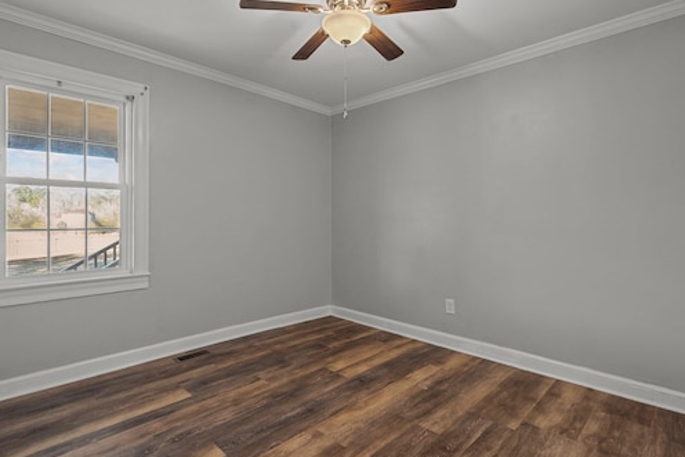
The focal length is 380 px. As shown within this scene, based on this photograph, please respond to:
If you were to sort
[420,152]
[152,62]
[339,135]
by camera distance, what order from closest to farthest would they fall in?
1. [152,62]
2. [420,152]
3. [339,135]

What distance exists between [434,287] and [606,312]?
1.34 m

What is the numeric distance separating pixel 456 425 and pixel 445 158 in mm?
2273

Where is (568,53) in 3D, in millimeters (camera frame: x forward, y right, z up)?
(2908, 1678, 1316)

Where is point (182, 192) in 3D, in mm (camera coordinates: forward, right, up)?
(3286, -1433, 322)

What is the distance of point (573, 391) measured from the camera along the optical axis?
2.75 m

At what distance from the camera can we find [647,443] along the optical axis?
214 centimetres

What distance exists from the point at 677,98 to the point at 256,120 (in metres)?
3.31

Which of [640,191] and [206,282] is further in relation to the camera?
[206,282]

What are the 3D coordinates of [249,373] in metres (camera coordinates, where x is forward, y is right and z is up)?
(2.88, -0.72, -1.11)

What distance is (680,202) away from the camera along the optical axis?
2496 mm

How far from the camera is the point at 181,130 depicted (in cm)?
326

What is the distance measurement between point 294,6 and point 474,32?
152 centimetres

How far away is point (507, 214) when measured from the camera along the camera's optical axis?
3227 millimetres

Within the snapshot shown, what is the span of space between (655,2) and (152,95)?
3610 mm

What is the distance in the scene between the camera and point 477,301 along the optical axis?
342cm

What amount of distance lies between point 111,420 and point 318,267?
265 centimetres

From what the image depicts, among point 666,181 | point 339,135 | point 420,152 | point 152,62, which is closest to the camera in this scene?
point 666,181

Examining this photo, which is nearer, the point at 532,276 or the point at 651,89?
the point at 651,89

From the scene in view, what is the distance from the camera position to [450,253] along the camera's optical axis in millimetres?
3594

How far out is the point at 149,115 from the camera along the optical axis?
305cm

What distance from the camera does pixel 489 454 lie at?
200 centimetres

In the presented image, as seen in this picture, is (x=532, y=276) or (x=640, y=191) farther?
(x=532, y=276)
